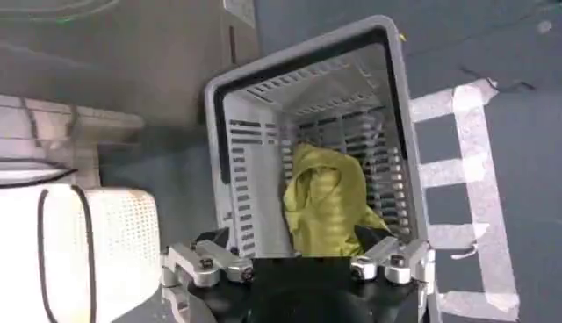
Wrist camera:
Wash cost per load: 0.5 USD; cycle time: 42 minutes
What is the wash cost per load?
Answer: 0.5 USD
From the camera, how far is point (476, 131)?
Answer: The depth is 47.7 centimetres.
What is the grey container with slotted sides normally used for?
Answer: Holding or carrying laundry or other items
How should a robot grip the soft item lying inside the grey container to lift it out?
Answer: Pinch a fold and lift gently
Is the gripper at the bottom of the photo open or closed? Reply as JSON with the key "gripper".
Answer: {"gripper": "open"}
